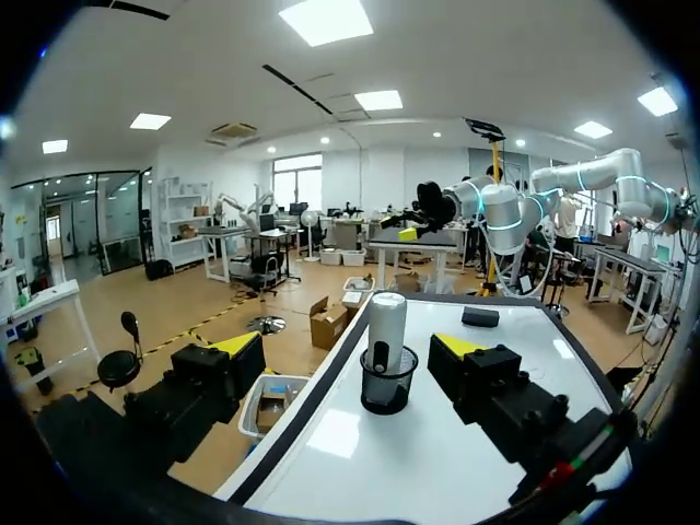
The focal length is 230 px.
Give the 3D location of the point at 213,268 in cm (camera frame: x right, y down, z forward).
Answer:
(-251.7, 24.1, 376.1)

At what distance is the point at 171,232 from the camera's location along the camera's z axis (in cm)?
377.1

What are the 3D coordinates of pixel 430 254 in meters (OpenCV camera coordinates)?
(1.670, -0.026, 4.598)

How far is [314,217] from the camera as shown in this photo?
14.706 feet

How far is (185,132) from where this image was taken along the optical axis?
305.0 centimetres

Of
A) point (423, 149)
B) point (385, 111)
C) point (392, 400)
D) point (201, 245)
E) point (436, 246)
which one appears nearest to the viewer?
point (392, 400)

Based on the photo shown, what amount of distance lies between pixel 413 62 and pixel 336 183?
405.8cm

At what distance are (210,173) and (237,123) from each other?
183.4cm

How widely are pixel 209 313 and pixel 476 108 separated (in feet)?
14.81

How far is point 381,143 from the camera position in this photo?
481.2 cm

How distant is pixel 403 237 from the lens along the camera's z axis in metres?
0.49

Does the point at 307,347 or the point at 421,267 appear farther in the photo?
the point at 421,267

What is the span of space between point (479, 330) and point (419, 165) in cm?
503.6

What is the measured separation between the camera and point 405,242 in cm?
181.9

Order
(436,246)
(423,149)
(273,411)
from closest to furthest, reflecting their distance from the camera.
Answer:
(273,411), (436,246), (423,149)

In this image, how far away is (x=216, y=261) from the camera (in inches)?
166.66

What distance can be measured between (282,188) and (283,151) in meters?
1.15

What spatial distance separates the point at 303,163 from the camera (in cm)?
581.7

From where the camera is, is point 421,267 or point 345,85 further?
point 421,267

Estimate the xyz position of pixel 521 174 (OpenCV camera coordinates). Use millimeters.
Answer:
(3827, -1812, 3886)

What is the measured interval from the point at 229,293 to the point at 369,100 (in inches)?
129.35

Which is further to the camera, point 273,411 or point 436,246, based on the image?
point 436,246

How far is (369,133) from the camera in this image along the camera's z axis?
414.3cm
